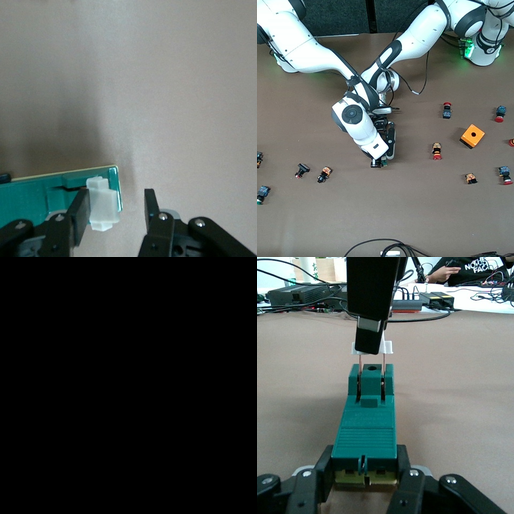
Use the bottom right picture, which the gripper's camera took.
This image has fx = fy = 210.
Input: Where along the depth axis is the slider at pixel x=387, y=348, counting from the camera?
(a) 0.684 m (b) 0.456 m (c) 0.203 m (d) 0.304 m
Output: (c) 0.203 m
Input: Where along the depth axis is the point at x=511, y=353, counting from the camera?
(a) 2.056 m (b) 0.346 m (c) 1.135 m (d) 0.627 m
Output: (b) 0.346 m
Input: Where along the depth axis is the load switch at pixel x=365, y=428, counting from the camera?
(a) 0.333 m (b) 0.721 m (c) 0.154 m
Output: (c) 0.154 m
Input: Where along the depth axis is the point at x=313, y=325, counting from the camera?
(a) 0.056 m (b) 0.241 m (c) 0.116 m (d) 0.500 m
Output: (d) 0.500 m
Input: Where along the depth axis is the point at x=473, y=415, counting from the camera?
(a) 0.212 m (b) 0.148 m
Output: (a) 0.212 m
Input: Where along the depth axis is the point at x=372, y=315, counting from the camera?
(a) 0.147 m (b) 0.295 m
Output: (a) 0.147 m
